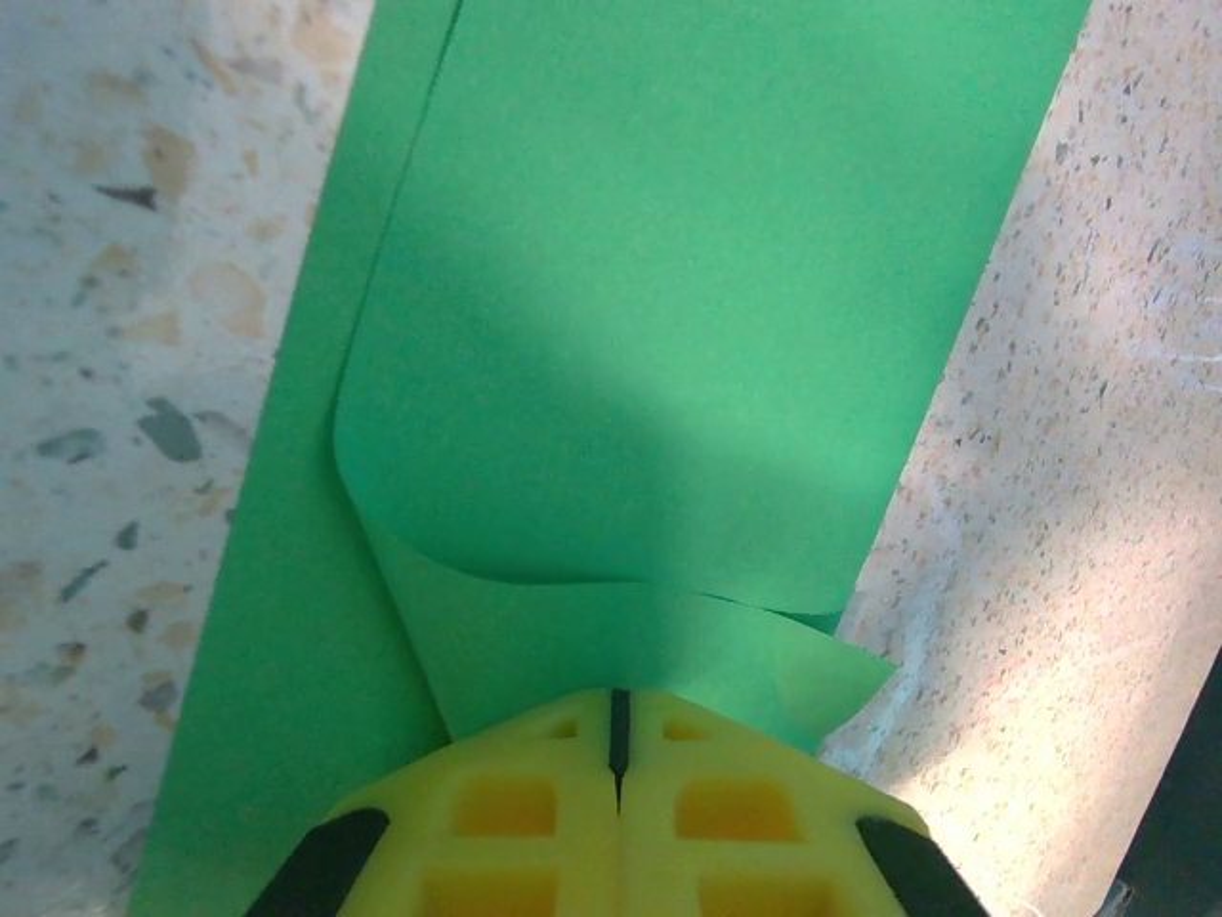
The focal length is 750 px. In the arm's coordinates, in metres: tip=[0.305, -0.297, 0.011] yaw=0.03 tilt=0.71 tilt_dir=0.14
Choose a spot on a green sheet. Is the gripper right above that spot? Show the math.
Green sheet: at (671, 287)
Going straight down, the gripper lands at: (608, 720)
Gap right in the picture ≈ 0.009 m
Gap up in the picture ≈ 0.054 m
Picture right, in the arm's axes = (cos(yaw), sin(yaw)) = (cos(0.03), sin(0.03)) = (1.000, 0.030)
Picture up, in the arm's axes = (-sin(yaw), cos(yaw)) = (-0.030, 1.000)
Move = gap right * picture right + gap up * picture up = 0.009 * (1.000, 0.030) + 0.054 * (-0.030, 1.000) = (0.007, 0.054) m
Target = tip + move = (0.305, -0.297) + (0.007, 0.054) = (0.312, -0.243) m
Distance to move = sqrt(0.007^2 + 0.054^2) = 0.054 m
Lined up (within 0.02 m)? 0.054 >= 0.02, so no
